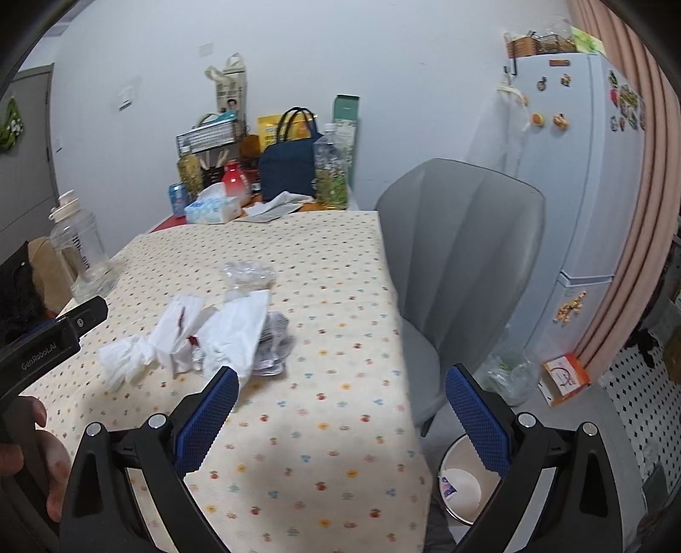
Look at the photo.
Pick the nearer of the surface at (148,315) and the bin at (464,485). The surface at (148,315) is in front.
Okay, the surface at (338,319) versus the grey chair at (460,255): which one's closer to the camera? Closer: the surface at (338,319)
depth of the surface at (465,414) The depth is 85 millimeters.
